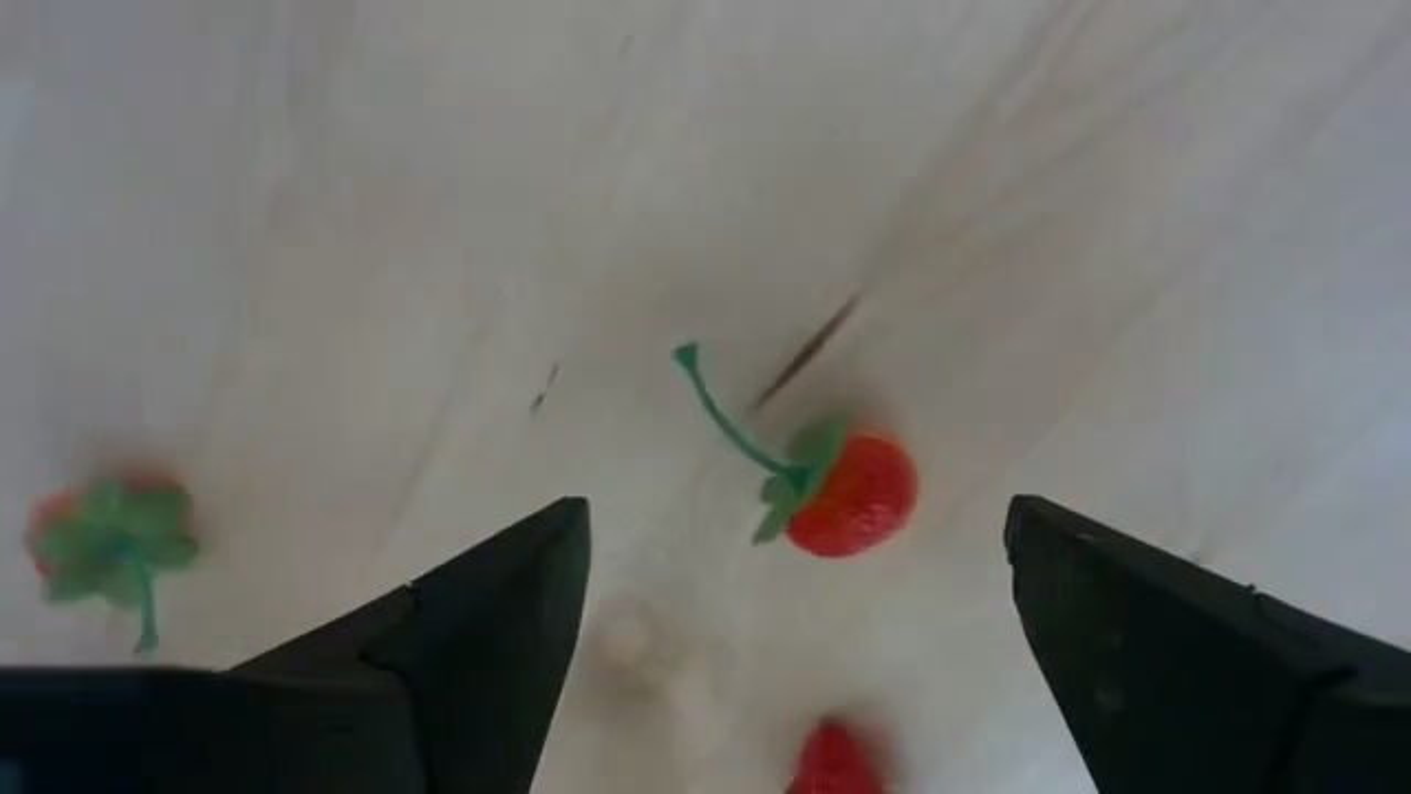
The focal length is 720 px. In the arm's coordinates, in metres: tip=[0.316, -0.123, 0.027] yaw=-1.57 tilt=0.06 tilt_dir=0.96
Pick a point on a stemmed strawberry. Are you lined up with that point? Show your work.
Stemmed strawberry: pixel (845, 490)
Spot straight below the gripper: (772, 453)
Gap right in the image ≈ 0.014 m
Gap up in the image ≈ -0.005 m
Image right, in the arm's axes = (cos(yaw), sin(yaw)) = (cos(-1.57), sin(-1.57)) = (0.001, -1.000)
Image up, in the arm's axes = (-sin(yaw), cos(yaw)) = (1.000, 0.001)
Move = gap right × image right + gap up × image up = 0.014 × (0.001, -1.000) + (-0.005) × (1.000, 0.001) = (-0.005, -0.014) m
New position = tip + move = (0.316, -0.123) + (-0.005, -0.014) = (0.311, -0.137) m
Length of the move = √((-0.005)² + (-0.014)²) = 0.015 m
Lined up (within 0.02 m)? 0.015 < 0.02, so yes
